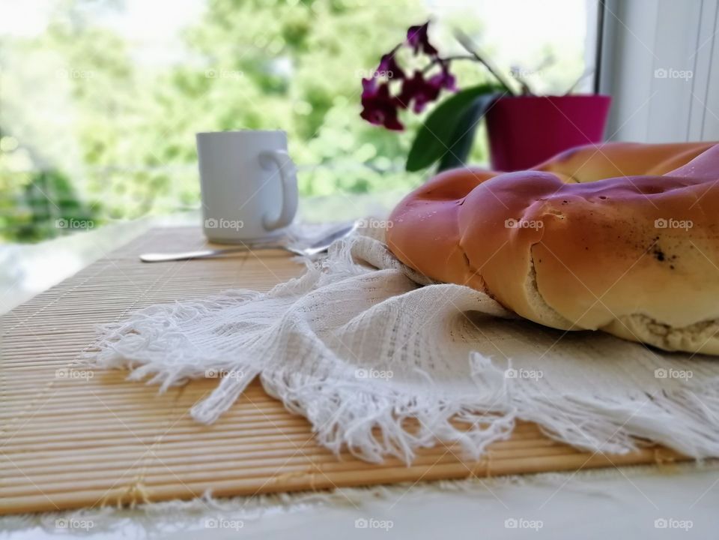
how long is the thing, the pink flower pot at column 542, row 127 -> 118 millimetres
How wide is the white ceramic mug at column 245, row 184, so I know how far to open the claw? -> 86 millimetres
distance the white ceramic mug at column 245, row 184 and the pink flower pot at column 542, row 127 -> 287 millimetres
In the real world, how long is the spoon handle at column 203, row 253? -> 120 millimetres
